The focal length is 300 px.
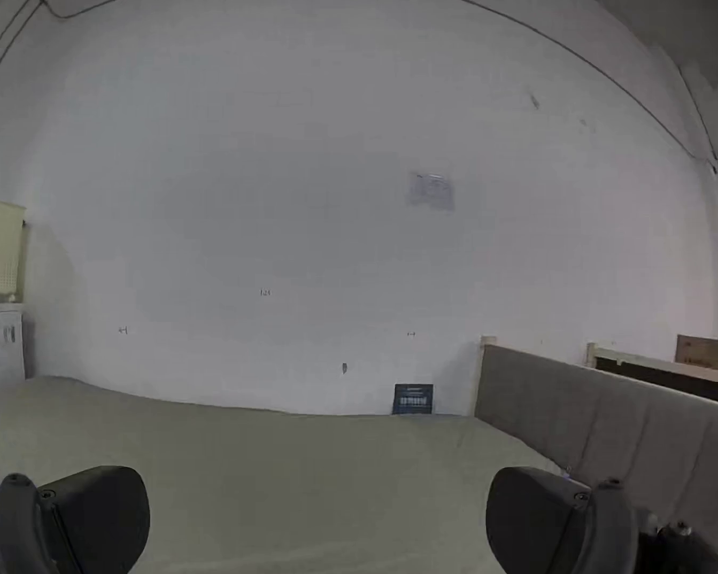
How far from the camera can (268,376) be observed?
1.126m

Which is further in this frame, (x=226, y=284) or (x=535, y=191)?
(x=535, y=191)

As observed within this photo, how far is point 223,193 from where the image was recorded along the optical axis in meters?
1.137

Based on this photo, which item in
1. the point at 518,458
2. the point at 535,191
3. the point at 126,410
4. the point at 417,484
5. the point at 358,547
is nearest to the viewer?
the point at 358,547

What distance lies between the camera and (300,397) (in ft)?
3.753

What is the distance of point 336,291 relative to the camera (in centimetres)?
119.7

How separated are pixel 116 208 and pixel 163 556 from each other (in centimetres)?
135.3

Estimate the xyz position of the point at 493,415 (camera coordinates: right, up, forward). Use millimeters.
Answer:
(522, -467, 1015)

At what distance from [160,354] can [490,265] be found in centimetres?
149.6

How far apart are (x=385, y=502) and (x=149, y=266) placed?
3.975 feet

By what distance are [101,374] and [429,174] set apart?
1735 mm

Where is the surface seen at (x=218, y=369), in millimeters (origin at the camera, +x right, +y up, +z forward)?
(-556, -321, 1092)

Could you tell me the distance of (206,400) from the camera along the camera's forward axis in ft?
3.514

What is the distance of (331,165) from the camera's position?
4.012 feet

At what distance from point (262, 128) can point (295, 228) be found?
495 millimetres

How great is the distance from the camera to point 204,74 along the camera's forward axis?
1141 millimetres

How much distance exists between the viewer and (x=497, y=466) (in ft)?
2.248

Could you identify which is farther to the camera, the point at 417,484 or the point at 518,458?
the point at 518,458

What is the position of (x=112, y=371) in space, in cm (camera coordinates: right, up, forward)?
(-107.7, -34.5, 99.9)

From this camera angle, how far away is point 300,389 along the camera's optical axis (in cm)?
114.6

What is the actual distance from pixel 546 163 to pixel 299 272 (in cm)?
147.3

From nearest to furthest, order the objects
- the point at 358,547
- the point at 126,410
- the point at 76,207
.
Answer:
the point at 358,547, the point at 126,410, the point at 76,207

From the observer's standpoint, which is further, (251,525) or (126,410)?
(126,410)
